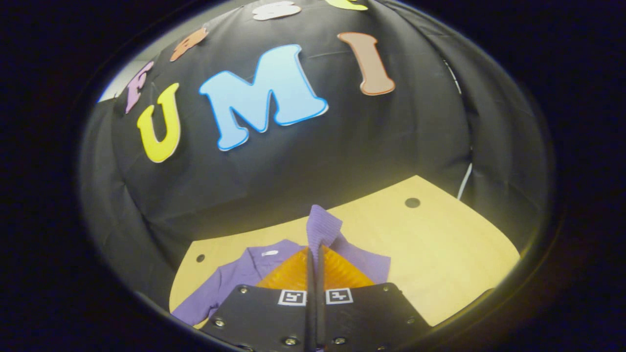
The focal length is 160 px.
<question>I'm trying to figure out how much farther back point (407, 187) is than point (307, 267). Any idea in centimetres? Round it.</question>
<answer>44cm.</answer>
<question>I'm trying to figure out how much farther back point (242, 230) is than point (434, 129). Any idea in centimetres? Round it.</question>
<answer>12cm.</answer>
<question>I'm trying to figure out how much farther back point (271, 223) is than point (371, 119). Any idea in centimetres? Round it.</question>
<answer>13cm.</answer>
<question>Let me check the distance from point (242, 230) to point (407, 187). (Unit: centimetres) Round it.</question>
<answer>69cm.</answer>
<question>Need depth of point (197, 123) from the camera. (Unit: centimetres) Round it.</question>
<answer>38cm.</answer>
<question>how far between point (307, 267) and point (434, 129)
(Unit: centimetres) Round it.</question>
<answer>66cm.</answer>
